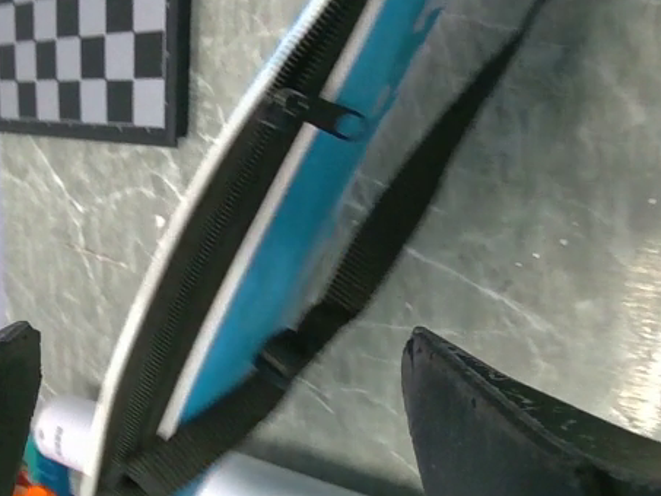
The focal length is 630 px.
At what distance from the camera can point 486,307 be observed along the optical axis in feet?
1.228

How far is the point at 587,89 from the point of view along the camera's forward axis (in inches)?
13.09

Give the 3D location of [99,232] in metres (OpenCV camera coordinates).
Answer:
(-0.216, -0.015, 0.570)

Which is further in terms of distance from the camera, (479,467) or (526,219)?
(526,219)

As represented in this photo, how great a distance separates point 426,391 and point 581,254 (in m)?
0.235

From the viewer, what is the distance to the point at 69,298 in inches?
24.00

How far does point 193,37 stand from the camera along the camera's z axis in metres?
0.474

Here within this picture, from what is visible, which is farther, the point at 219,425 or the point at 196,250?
the point at 219,425

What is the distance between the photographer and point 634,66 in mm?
320

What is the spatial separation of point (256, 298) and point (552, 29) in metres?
0.223

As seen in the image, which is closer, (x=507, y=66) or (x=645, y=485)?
(x=645, y=485)

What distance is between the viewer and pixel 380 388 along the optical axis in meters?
0.419

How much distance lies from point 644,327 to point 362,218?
0.165 meters

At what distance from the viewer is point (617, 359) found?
0.340m

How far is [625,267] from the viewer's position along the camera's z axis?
1.093 ft

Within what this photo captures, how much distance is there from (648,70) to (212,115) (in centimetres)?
28.4

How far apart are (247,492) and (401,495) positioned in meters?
0.106

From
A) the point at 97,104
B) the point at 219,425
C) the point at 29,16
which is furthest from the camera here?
the point at 29,16

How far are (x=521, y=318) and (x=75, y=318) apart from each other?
1.444ft

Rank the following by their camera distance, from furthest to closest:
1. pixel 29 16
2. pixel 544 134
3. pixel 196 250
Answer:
pixel 29 16
pixel 544 134
pixel 196 250

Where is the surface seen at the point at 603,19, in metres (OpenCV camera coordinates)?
(0.130, -0.110, 0.325)

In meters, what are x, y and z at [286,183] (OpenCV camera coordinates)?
(-0.014, -0.020, 0.194)

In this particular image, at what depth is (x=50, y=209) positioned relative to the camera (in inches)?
24.05
